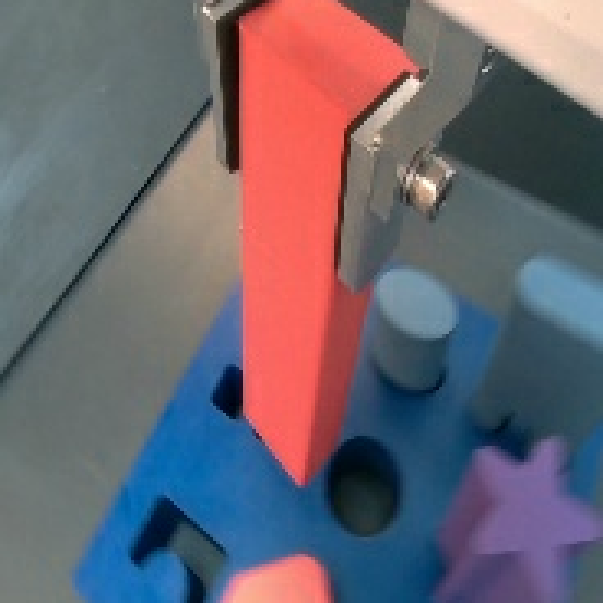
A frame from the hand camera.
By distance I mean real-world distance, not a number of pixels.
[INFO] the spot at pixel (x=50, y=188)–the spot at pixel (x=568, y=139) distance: 402 millimetres
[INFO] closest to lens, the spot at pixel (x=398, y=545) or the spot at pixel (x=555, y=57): The spot at pixel (x=555, y=57)
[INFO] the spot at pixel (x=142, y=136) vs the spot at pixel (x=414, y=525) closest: The spot at pixel (x=414, y=525)
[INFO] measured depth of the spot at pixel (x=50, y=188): 408 millimetres
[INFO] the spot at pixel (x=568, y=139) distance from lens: 379 millimetres
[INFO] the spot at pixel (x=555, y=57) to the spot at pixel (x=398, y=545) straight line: 240 millimetres
